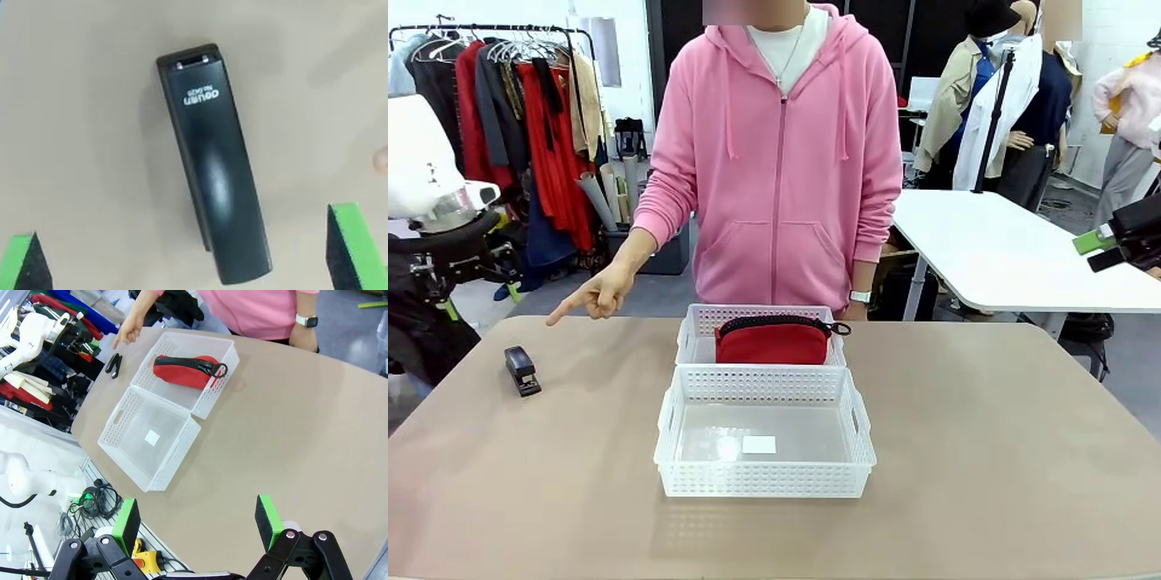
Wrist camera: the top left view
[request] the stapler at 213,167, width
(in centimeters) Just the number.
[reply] 3.0
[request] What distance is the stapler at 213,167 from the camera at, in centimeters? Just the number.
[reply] 22.9
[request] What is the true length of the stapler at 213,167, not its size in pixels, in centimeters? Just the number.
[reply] 11.8
